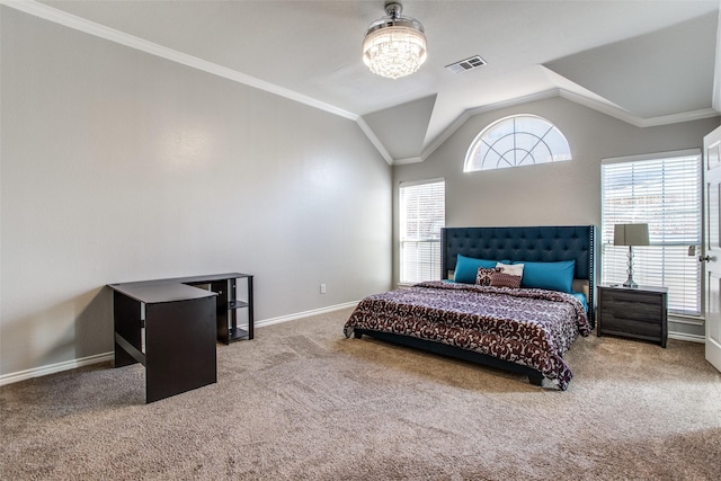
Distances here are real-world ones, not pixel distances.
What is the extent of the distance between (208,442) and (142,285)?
67.4 inches

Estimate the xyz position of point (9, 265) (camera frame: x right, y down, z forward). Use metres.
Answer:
(-2.61, 0.18, 2.75)

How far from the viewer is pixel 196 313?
8.67ft

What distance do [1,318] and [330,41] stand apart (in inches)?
134

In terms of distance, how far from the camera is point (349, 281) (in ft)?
17.8

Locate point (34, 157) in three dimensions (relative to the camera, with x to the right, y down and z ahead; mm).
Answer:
(-2503, -640, 2840)

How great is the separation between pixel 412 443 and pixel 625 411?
1.40 m

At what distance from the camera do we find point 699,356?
10.8ft

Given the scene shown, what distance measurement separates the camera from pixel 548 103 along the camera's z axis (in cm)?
454

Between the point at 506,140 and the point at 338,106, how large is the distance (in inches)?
91.1

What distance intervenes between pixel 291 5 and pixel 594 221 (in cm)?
386

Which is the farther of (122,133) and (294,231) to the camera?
(294,231)

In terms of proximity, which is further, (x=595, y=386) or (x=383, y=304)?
(x=383, y=304)

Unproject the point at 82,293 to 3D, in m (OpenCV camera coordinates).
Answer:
(-2.31, 0.44, 3.08)

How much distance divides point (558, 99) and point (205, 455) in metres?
4.94

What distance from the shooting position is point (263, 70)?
393cm

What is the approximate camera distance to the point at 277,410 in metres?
2.37

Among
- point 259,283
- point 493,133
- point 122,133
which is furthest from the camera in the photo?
point 493,133

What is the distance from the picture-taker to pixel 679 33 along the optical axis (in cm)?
300

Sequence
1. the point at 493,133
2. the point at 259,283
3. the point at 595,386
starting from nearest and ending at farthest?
the point at 595,386 < the point at 259,283 < the point at 493,133

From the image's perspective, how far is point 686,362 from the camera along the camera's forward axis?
3152 mm

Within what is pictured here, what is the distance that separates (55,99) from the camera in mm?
2928
